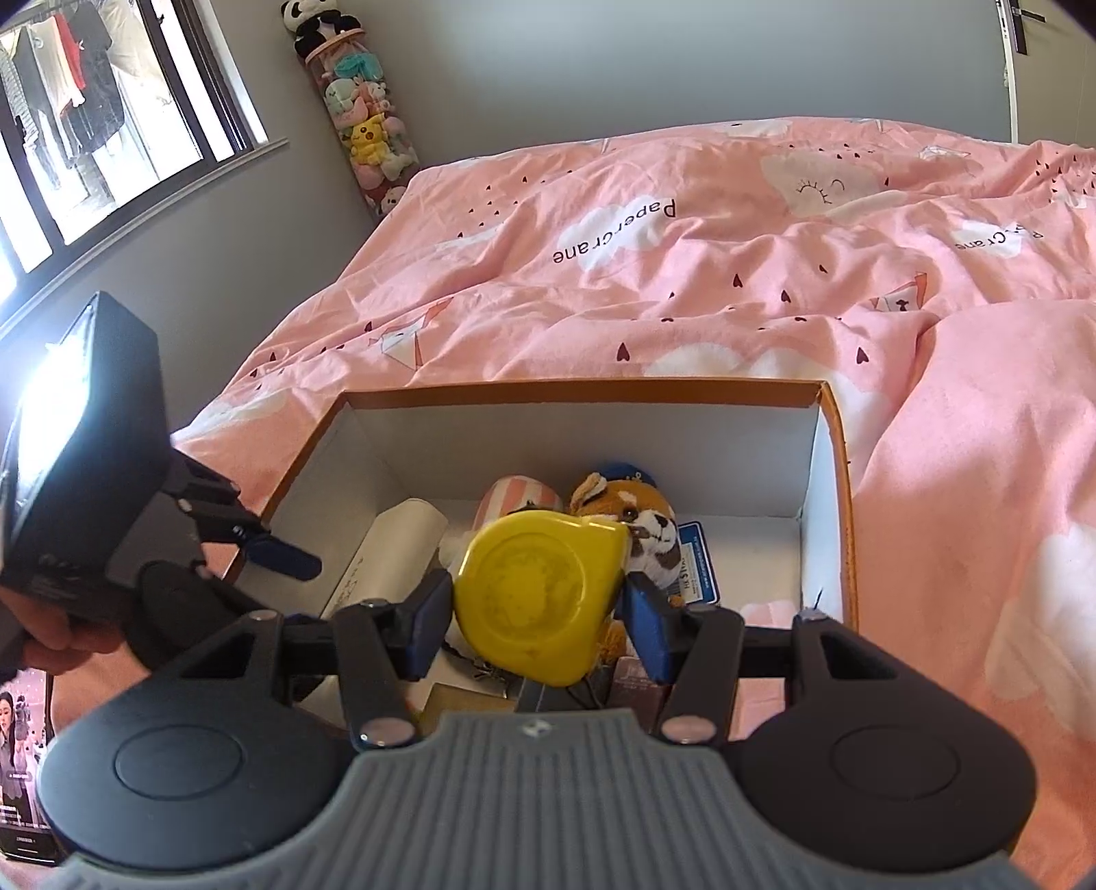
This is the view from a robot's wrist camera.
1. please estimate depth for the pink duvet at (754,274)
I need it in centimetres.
46.5cm
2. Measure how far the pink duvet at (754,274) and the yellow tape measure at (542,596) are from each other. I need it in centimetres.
45.3cm
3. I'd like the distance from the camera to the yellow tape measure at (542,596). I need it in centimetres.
13.8cm
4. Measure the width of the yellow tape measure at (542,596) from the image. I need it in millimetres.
44mm
